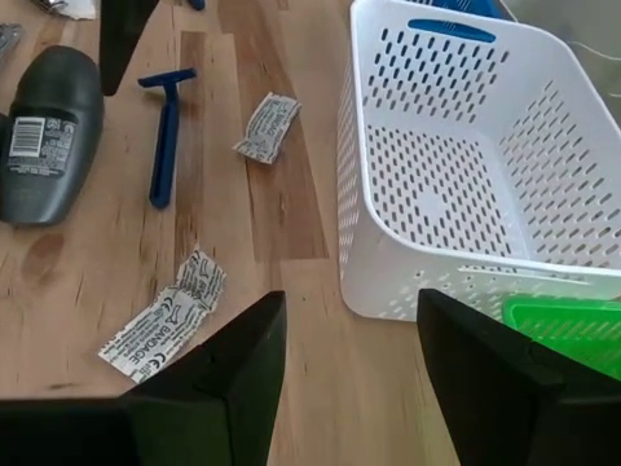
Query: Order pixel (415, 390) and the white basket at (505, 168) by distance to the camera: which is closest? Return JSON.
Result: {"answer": "pixel (415, 390)"}
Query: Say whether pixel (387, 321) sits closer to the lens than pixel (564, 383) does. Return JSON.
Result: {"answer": false}
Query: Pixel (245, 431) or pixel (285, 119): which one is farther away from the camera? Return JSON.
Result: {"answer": "pixel (285, 119)"}
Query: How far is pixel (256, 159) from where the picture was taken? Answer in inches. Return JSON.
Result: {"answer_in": 10.8}
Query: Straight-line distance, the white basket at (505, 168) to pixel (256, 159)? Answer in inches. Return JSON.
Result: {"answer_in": 7.3}
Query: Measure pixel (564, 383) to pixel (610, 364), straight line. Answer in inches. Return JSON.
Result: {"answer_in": 8.5}
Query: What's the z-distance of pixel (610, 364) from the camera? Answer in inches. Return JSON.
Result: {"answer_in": 8.9}
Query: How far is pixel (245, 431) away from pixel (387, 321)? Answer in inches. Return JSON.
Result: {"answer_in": 6.8}
